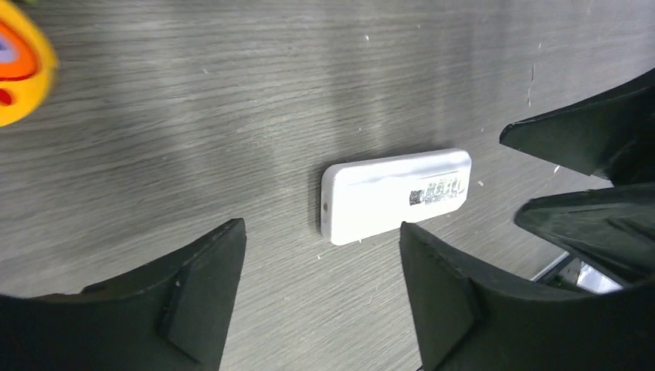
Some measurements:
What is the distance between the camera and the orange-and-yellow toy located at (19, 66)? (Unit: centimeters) 9.3 centimeters.
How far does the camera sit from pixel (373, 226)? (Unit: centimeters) 21.0 centimeters.
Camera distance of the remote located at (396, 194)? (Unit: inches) 8.4 inches.
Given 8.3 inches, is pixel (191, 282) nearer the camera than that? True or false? True.
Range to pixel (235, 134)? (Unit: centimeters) 16.5 centimeters.
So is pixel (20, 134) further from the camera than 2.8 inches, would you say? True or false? True.
